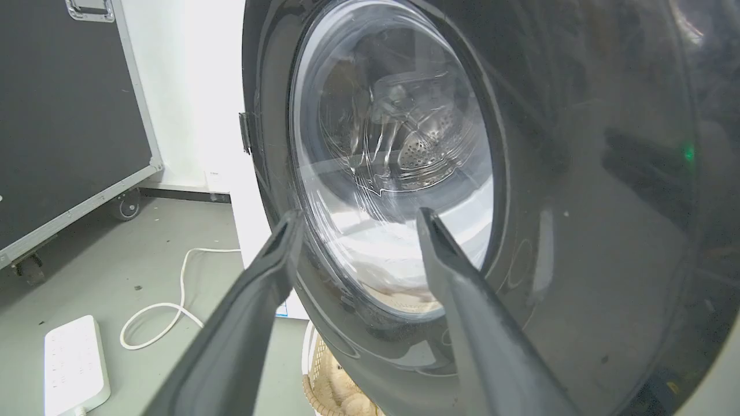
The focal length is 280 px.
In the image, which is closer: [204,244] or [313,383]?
[313,383]

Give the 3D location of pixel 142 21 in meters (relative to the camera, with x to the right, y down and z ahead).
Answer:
(-0.726, -0.578, 0.873)

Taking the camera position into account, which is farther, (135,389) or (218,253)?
(218,253)

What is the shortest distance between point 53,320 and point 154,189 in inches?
25.60

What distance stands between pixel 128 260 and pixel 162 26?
751mm

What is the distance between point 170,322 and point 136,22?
934 mm

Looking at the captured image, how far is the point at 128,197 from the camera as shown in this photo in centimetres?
103.0

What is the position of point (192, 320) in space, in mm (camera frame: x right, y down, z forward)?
(-422, 290, 670)

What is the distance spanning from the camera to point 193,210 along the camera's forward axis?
1.12 m

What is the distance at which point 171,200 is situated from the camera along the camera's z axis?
1.19m

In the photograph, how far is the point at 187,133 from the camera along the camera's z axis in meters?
1.06

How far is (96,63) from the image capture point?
0.80 m

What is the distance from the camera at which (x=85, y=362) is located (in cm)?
53.9

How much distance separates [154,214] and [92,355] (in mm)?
660

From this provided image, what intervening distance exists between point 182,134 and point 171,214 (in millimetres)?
311

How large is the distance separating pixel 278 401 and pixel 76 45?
1.05m

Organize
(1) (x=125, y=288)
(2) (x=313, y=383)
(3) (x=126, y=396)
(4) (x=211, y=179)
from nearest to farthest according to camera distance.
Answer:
(2) (x=313, y=383)
(3) (x=126, y=396)
(1) (x=125, y=288)
(4) (x=211, y=179)

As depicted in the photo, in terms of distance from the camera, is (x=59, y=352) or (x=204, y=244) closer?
(x=59, y=352)

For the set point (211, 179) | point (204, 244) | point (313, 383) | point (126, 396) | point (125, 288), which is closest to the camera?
point (313, 383)

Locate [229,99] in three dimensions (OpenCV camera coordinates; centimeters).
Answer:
(-20.7, -15.0, 41.9)

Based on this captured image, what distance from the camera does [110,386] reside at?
527 millimetres

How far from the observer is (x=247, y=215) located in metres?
0.53

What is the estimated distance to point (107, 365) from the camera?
56.5 centimetres
